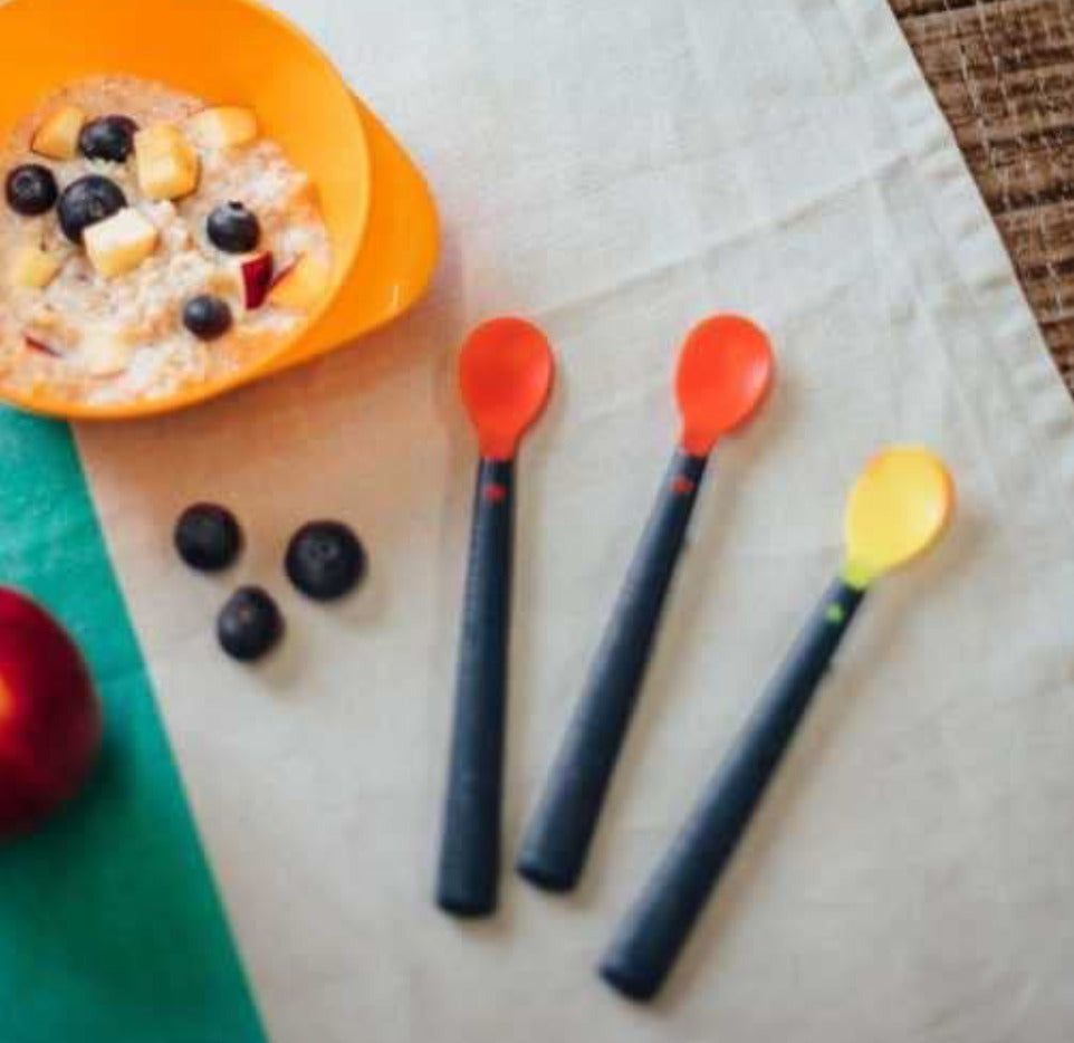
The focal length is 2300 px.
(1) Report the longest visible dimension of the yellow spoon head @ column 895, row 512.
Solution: ~1.5 inches
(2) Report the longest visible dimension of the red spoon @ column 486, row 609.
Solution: ~5.6 inches
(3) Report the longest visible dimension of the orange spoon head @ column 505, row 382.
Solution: ~1.4 inches
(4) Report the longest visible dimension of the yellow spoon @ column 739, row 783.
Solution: ~5.7 inches
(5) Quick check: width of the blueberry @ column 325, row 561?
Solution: ~0.7 inches
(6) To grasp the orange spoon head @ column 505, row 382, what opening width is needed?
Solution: ~0.9 inches
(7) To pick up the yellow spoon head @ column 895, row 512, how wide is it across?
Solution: ~0.9 inches
